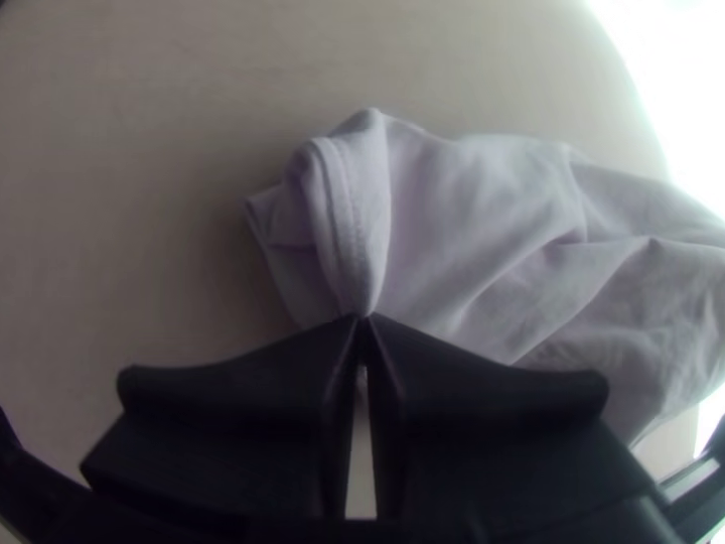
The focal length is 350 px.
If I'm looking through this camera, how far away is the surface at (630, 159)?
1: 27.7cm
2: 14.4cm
1
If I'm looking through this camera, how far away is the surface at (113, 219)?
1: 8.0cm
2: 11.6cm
2
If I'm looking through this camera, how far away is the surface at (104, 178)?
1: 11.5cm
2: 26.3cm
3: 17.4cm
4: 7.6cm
1
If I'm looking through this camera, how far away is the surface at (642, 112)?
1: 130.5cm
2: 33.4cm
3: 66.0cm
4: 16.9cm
2
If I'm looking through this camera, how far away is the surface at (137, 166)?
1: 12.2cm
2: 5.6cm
1
